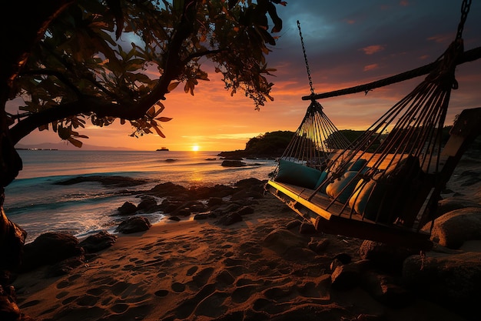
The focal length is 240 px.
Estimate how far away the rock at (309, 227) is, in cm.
346.1
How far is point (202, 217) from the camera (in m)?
5.145
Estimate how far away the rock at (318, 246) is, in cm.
286.1
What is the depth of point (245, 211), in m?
5.066
